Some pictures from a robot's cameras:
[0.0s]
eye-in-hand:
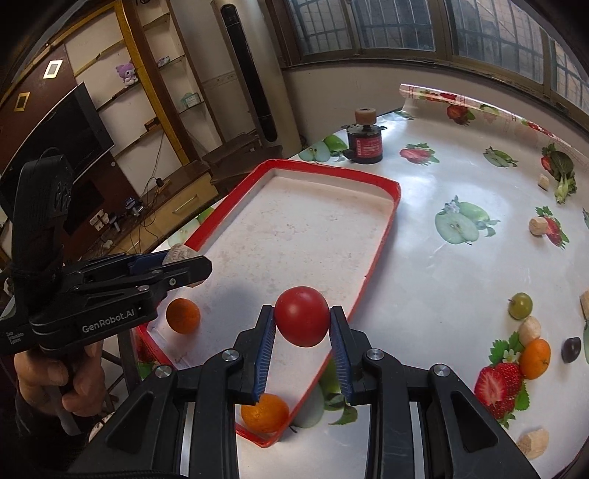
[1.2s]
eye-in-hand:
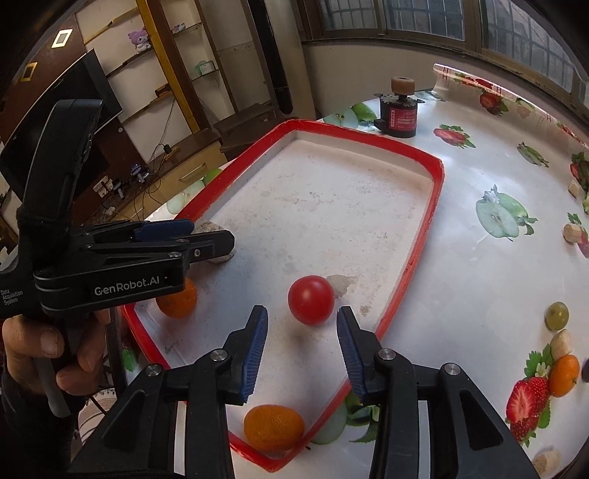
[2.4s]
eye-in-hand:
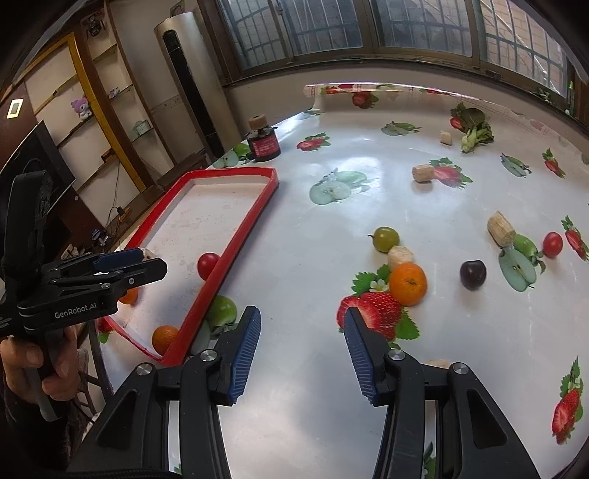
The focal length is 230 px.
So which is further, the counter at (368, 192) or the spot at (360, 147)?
The spot at (360, 147) is further away.
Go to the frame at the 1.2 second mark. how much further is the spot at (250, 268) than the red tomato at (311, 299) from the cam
53 mm, approximately.
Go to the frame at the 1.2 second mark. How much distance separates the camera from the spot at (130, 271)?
Around 78 mm.
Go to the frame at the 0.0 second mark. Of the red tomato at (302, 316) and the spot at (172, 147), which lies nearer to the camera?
Going with the red tomato at (302, 316).
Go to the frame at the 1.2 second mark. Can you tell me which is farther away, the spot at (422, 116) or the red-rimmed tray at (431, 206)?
The spot at (422, 116) is the farther one.
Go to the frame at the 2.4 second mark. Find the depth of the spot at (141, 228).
About 313 mm from the camera.
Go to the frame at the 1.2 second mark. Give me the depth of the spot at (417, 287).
Somewhere near 157 mm.
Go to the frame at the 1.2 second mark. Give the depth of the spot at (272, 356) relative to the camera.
Close to 147 mm.
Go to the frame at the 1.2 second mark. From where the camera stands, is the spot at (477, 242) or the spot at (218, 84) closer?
That would be the spot at (477, 242).
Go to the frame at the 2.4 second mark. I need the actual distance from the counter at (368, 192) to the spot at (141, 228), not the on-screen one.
approx 363 mm
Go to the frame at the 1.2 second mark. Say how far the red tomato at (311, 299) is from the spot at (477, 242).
~165 mm
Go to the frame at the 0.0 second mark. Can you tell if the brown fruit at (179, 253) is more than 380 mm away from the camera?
No
